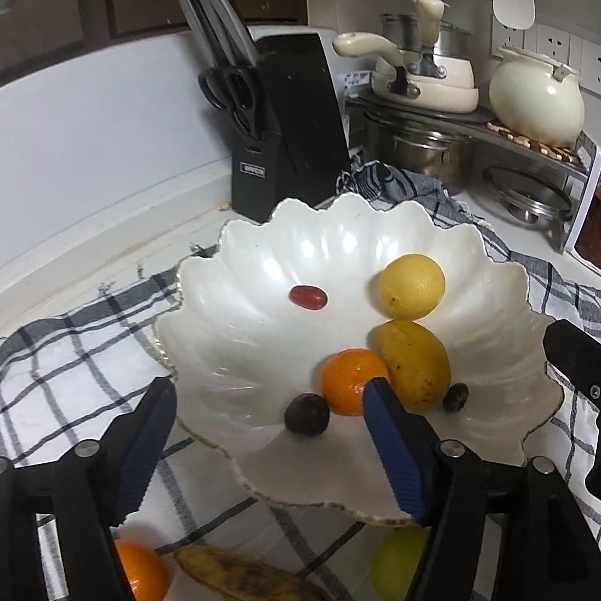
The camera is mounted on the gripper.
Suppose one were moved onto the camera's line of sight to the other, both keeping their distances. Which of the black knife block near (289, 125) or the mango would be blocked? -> the black knife block
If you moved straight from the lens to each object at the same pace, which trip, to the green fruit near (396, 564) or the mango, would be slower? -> the mango
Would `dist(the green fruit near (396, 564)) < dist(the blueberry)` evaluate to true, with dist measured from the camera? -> yes
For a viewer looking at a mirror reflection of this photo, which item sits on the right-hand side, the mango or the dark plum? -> the dark plum
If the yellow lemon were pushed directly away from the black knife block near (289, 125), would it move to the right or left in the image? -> right
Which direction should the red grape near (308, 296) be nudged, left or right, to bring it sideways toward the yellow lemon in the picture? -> right
